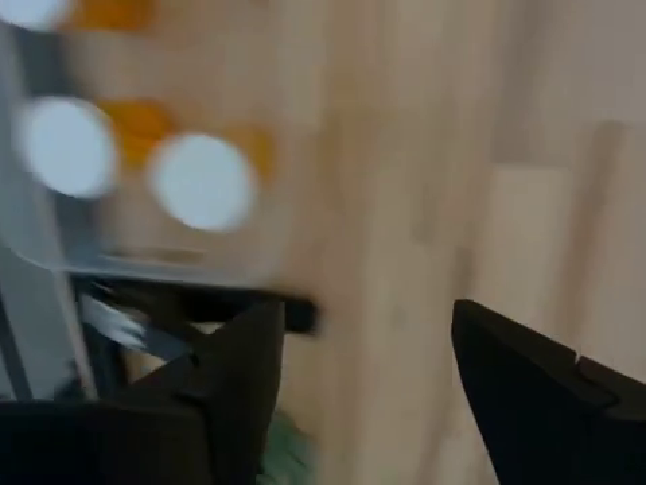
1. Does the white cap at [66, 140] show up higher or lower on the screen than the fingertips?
higher
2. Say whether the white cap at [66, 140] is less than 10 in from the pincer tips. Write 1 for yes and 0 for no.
1
